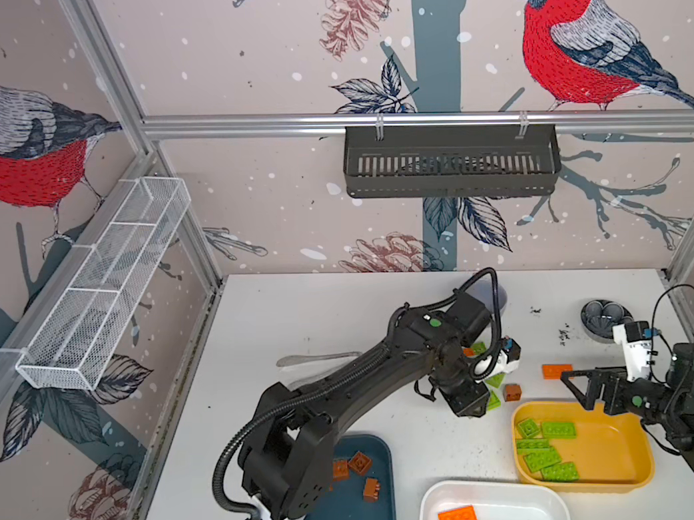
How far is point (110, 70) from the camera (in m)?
0.865
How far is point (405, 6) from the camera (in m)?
0.847
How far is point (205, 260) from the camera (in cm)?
122.9
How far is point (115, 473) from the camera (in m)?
0.894
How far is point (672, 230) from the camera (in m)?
1.199
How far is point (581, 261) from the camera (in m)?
1.277
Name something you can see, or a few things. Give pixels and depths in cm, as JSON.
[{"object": "green lego brick in tray", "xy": [539, 459], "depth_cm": 90.8}, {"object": "green long lego brick", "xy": [567, 470], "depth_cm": 89.8}, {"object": "orange flat lego plate", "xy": [463, 516], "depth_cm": 84.9}, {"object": "yellow rectangular tray", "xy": [610, 452], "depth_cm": 93.2}, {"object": "white wire mesh basket", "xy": [120, 265], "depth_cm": 83.8}, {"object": "black hanging wire basket", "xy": [397, 162], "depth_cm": 110.4}]
